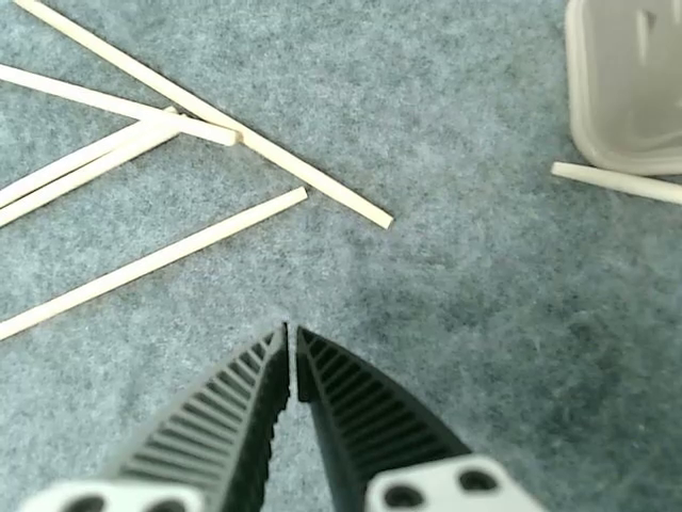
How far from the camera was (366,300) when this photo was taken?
192mm

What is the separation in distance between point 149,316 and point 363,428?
0.14m

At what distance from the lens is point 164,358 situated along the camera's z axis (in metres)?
0.20

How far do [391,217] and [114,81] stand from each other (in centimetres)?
13.2

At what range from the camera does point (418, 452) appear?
85 millimetres

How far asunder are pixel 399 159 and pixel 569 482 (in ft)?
0.44

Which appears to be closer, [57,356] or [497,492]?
[497,492]

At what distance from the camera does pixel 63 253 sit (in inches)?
8.28

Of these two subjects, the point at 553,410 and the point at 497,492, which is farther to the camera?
the point at 553,410

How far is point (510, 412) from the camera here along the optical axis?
18.1cm

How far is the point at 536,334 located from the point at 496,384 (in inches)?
0.94

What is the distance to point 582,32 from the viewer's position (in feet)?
0.55

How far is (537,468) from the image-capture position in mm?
179

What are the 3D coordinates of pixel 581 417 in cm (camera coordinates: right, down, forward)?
(9.1, 6.0, 17.7)

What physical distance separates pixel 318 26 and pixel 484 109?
0.232ft

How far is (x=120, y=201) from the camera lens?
0.21 metres

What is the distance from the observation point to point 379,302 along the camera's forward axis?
0.19 metres

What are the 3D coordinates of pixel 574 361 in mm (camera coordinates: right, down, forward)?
(89, 40, 177)

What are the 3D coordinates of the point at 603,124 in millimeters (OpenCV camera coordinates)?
(92, -43, 164)

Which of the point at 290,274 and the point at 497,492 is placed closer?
the point at 497,492

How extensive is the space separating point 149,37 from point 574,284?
0.628ft
